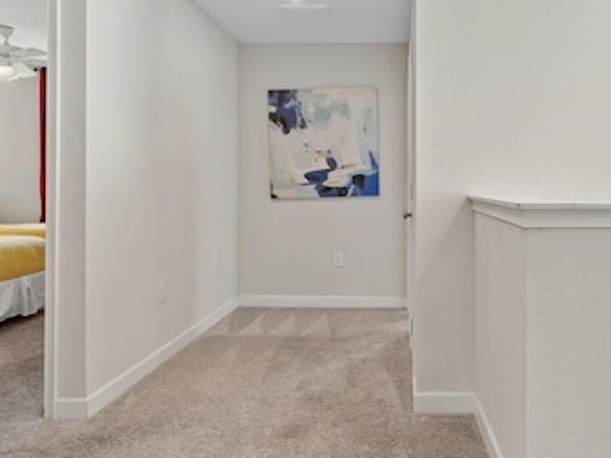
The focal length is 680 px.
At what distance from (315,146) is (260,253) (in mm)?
1032

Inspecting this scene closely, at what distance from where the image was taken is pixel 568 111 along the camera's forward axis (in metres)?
2.92

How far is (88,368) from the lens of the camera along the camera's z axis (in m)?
3.15

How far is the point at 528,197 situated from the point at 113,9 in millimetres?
2166

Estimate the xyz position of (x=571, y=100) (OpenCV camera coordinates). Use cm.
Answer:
(121, -58, 292)

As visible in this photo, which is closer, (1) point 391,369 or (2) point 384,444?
(2) point 384,444

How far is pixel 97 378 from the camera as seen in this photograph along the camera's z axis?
3.24 metres

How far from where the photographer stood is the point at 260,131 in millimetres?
5839

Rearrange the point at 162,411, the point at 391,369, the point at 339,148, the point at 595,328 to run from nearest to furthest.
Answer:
the point at 595,328, the point at 162,411, the point at 391,369, the point at 339,148

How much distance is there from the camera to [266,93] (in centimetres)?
581

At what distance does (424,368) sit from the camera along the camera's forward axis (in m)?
3.10

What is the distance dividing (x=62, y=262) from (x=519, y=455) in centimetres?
210

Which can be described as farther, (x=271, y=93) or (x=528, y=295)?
(x=271, y=93)

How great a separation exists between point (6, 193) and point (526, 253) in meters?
6.69

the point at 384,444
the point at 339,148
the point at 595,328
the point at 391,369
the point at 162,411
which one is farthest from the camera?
the point at 339,148

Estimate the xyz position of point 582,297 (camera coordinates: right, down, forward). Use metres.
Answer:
(0.78, 0.19, 1.84)

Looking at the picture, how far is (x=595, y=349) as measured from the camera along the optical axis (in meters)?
1.84

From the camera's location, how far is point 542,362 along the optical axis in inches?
73.6

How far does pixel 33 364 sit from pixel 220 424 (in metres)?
1.66

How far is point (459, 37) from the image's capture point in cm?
296

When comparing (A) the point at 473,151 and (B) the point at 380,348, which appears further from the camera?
(B) the point at 380,348

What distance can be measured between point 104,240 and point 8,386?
1021mm

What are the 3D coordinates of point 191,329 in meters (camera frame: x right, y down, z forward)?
(-0.72, 0.65, 4.62)
